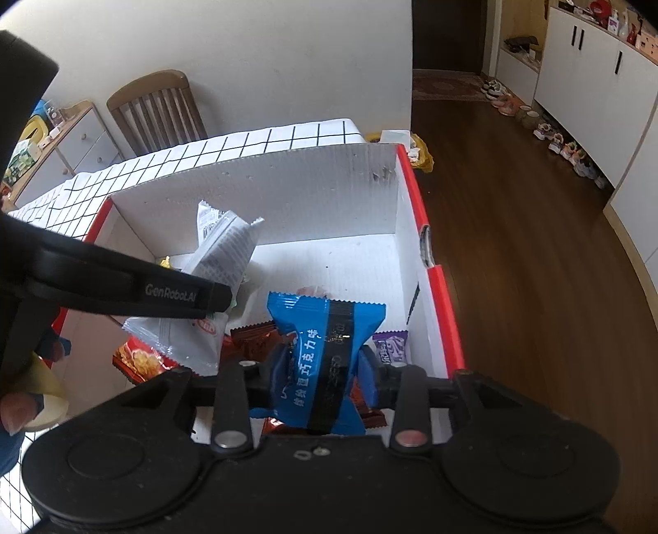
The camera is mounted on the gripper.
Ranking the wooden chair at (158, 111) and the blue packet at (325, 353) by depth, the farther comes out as the wooden chair.
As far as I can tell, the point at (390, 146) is 206 mm from the camera.
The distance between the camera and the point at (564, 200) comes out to 1199 mm.
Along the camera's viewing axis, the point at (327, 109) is 1012 mm out.
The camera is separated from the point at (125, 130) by 943 mm.
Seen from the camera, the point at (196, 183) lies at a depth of 232 mm.
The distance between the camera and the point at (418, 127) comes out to 1612 mm.
